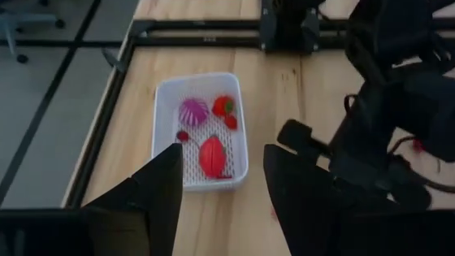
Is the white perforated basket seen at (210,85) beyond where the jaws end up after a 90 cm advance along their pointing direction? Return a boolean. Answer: False
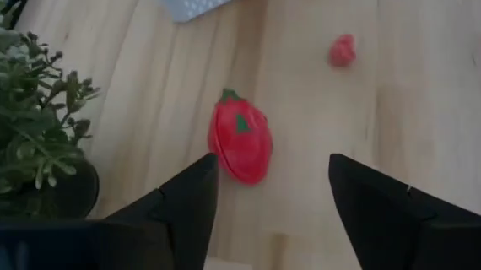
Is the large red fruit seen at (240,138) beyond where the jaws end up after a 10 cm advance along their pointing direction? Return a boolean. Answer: False
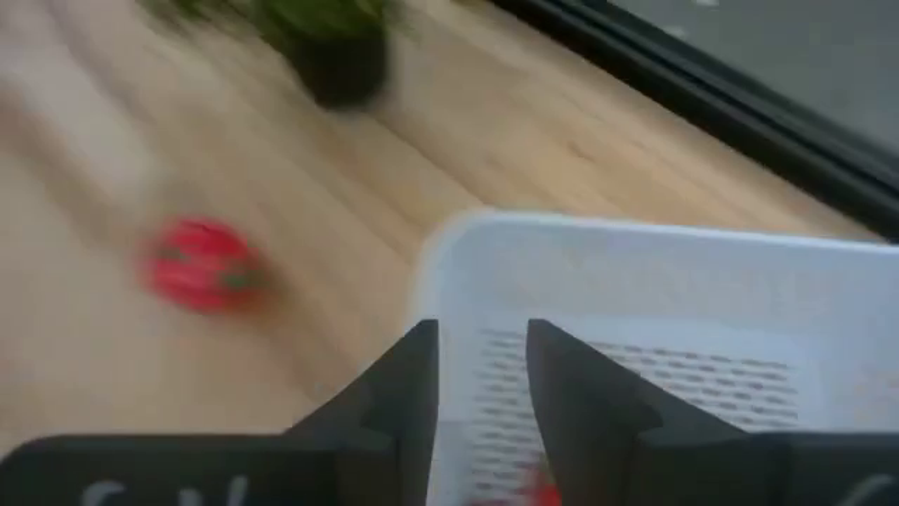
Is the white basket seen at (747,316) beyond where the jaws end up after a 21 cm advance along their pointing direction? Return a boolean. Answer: False
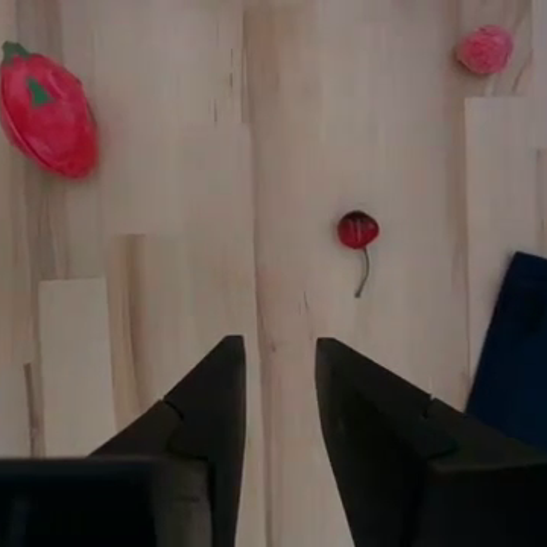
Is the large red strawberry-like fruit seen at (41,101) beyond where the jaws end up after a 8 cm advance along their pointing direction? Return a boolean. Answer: True
